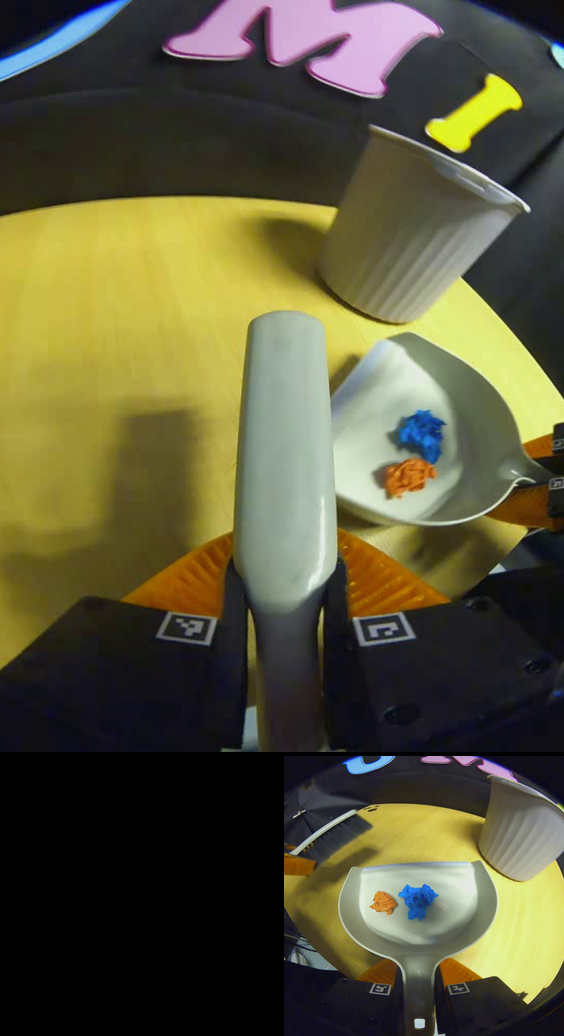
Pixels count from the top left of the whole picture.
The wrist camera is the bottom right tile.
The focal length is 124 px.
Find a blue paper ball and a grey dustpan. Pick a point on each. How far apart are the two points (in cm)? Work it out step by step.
Blue paper ball: pixel (417, 900), depth: about 16.8 cm
Grey dustpan: pixel (417, 931), depth: about 16.0 cm
Difference across the image: about 4.6 cm
Depth difference = 16.8 - 16.0 = 0.8 cm
Distance = sqrt(difference across the image^2 + depth difference^2) = sqrt(4.6^2 + 0.8^2) = 4.7 cm
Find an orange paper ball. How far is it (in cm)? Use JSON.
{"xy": [383, 902], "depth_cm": 17.3}
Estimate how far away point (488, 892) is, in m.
0.150
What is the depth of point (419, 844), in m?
0.252
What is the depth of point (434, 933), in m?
0.156
